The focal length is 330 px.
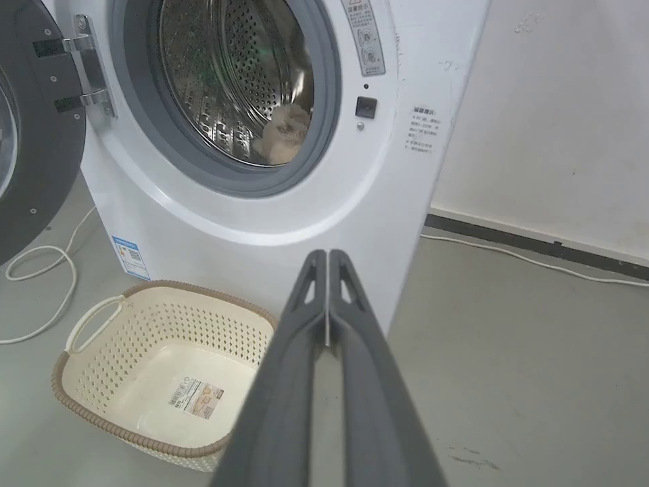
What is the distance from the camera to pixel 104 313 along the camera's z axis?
2.325ft

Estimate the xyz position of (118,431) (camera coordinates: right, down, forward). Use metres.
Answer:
(-0.256, 0.233, 0.399)

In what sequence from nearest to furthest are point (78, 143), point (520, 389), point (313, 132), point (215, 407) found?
1. point (313, 132)
2. point (78, 143)
3. point (215, 407)
4. point (520, 389)

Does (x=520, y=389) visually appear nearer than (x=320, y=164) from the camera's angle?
No

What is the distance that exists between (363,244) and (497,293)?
1.775 ft

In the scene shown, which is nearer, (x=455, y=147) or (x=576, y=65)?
(x=576, y=65)

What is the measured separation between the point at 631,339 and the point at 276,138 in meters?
0.906

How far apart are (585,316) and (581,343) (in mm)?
96

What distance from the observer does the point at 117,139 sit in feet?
1.772

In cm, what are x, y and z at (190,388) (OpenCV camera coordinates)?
(-24.0, 26.1, 58.8)

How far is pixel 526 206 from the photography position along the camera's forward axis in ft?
2.895

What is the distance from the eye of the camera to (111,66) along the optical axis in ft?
1.514

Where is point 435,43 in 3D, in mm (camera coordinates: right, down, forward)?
(103, -186, 304)

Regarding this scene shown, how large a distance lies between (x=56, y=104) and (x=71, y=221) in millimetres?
653

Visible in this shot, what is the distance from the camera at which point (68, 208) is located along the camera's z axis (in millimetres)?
996

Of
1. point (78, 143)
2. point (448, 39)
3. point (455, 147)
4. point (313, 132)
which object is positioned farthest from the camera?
point (455, 147)

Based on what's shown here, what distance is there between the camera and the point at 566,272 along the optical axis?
90.1 centimetres

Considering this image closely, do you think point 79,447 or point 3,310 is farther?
point 3,310

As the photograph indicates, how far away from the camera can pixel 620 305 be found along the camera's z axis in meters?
0.819

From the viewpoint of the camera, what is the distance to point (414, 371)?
65.5 cm

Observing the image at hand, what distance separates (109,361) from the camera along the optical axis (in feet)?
1.790

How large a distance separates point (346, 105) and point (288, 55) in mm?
440

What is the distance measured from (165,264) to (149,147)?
252 mm
